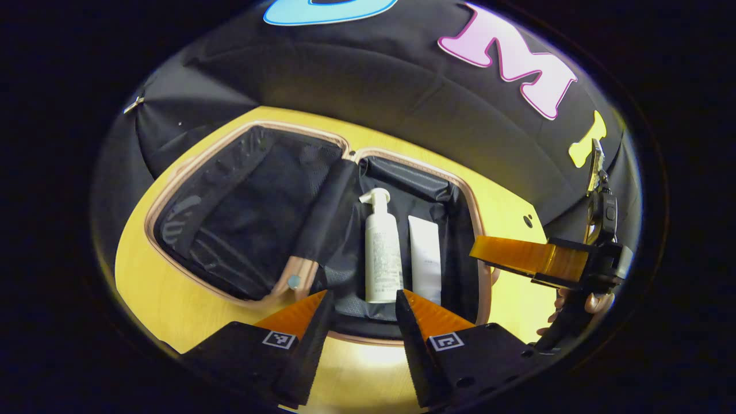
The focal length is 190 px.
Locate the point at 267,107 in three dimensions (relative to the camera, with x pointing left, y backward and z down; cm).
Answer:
(33.2, -43.2, -37.4)

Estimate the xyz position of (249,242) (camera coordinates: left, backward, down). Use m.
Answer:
(0.137, -0.173, 0.040)

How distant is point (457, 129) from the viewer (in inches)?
14.74

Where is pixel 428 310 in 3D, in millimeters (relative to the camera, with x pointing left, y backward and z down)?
(-37, -102, 74)

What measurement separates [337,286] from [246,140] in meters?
0.320

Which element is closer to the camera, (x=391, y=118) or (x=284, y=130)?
(x=284, y=130)

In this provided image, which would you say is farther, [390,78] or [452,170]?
[452,170]

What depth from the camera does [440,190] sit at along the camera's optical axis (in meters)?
0.341

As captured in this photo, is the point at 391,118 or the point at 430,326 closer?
the point at 430,326

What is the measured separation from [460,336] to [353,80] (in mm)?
472

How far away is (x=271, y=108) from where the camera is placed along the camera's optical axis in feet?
1.413

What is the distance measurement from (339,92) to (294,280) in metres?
0.442

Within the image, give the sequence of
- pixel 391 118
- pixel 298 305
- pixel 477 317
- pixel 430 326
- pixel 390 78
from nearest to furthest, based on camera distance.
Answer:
pixel 430 326
pixel 298 305
pixel 477 317
pixel 390 78
pixel 391 118

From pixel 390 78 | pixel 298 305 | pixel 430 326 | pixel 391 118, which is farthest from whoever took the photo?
pixel 391 118

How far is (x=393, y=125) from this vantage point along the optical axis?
0.423 metres

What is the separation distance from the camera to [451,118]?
1.158ft

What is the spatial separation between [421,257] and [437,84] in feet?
1.258

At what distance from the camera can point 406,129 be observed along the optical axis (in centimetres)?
42.4

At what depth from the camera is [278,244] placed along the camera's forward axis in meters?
0.182

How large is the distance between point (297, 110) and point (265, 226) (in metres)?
0.444

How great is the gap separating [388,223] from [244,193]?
0.208m

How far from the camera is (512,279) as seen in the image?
0.306 metres

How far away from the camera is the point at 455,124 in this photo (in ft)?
1.198
